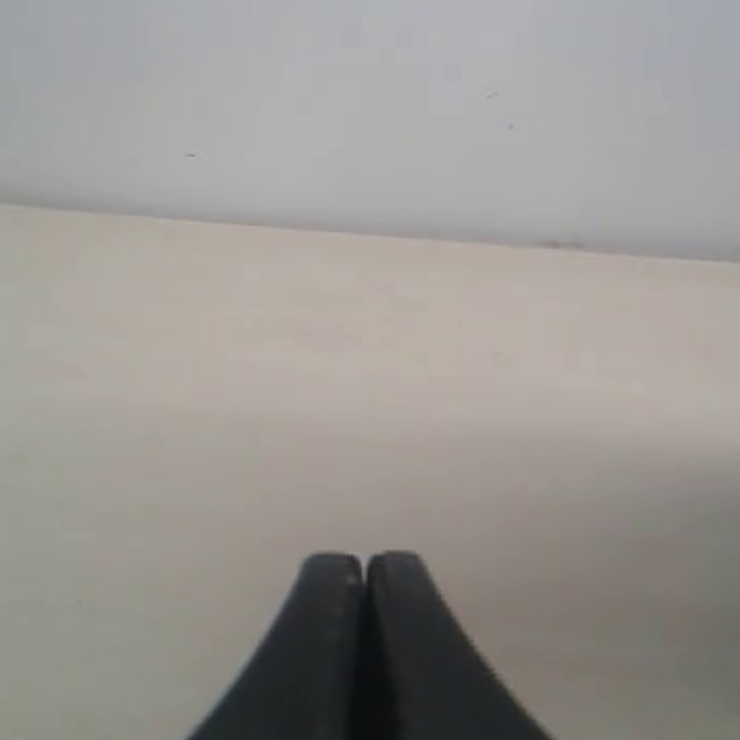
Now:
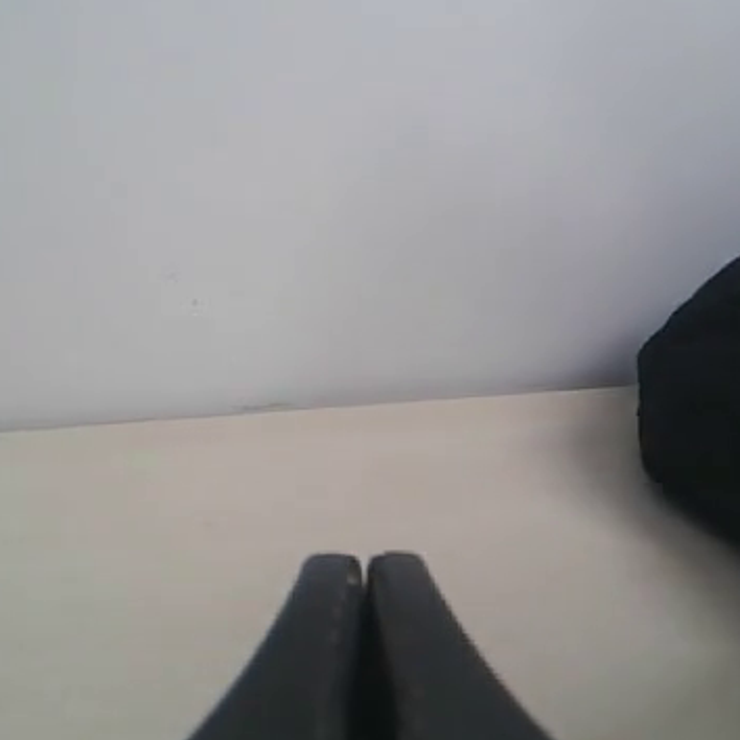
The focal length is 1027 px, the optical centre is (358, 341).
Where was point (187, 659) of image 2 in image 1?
[462, 487]
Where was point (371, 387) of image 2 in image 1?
[674, 253]
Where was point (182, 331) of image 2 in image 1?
[490, 166]
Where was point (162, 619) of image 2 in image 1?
[442, 445]
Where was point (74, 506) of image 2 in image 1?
[368, 322]
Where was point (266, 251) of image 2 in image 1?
[592, 94]
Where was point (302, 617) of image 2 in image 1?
on the gripper
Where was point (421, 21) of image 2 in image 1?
out of view
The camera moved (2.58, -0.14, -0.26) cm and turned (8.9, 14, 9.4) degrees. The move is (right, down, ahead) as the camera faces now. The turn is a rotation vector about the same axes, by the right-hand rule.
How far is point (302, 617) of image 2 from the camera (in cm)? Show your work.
Match in image 1: it moves with the camera, so can't triangulate
Depth by eye ≈ 9.8 cm
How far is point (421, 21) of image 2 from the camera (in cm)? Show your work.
Match in image 1: out of view, so can't triangulate
Depth by eye ≈ 64.4 cm
